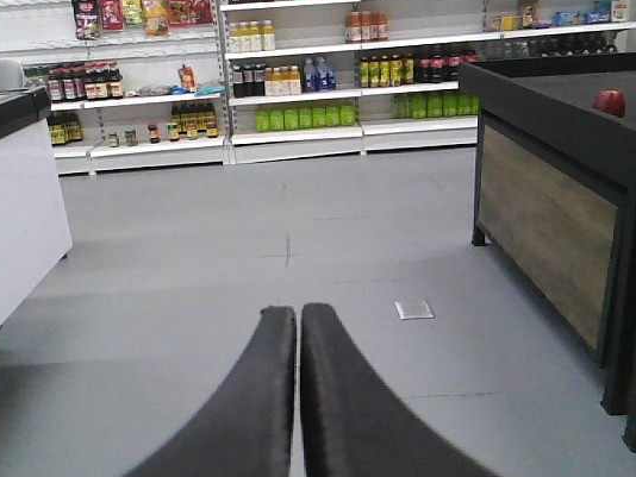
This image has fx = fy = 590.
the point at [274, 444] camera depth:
7.2 cm
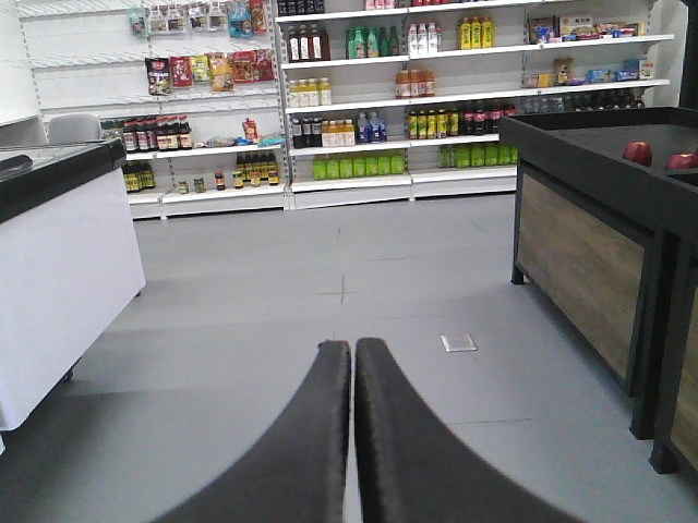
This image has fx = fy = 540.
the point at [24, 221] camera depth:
124.6 cm
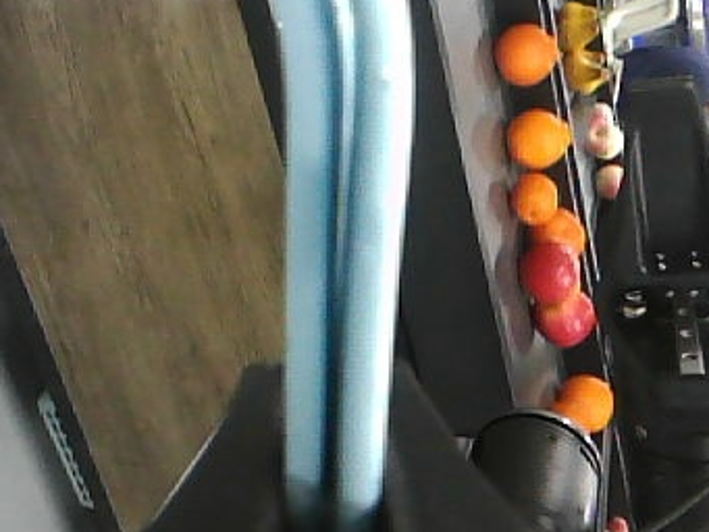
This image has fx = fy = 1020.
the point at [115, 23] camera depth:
111.6 cm
